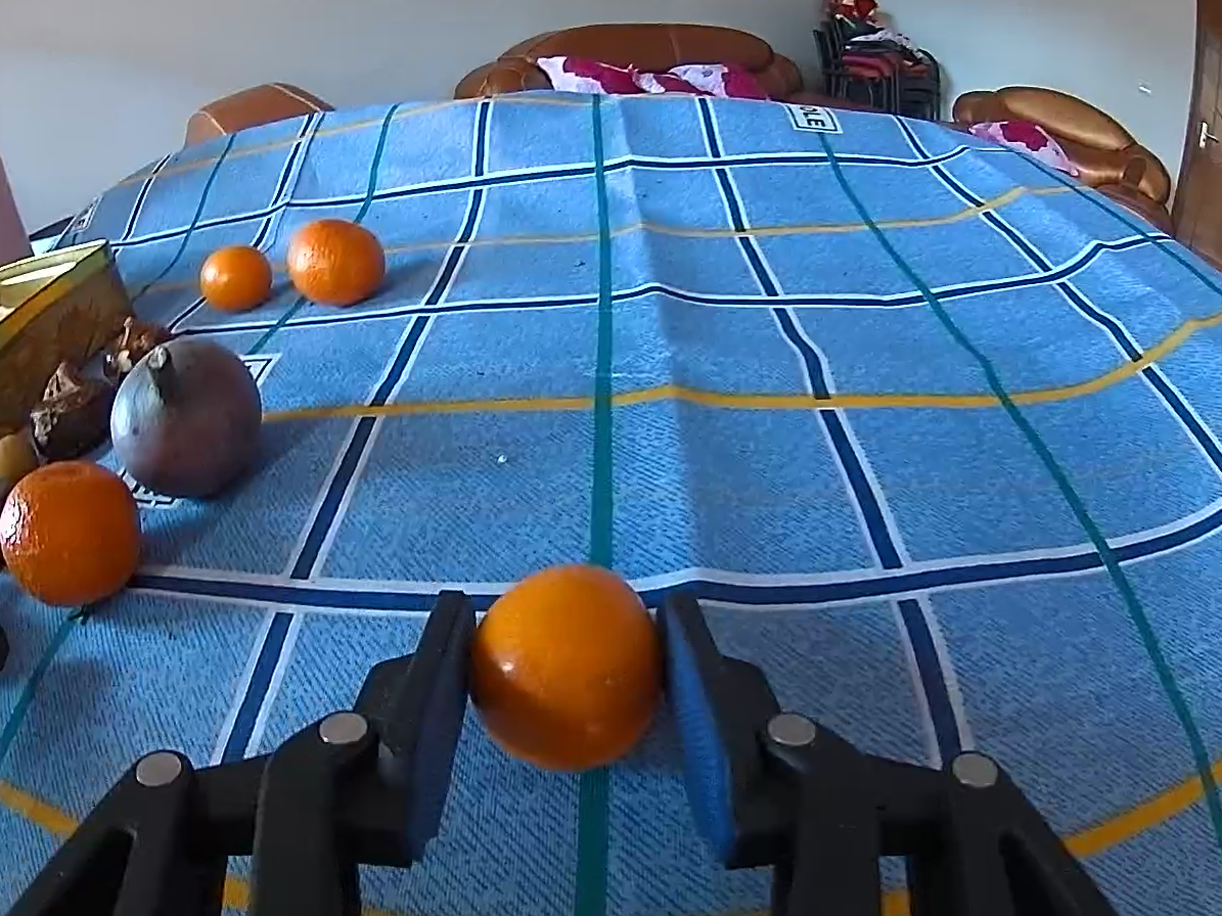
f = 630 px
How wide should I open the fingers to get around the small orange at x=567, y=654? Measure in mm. 32
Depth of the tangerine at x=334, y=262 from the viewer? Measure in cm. 26.6
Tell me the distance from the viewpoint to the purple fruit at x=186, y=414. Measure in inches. 6.2
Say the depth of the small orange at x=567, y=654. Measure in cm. 9.7
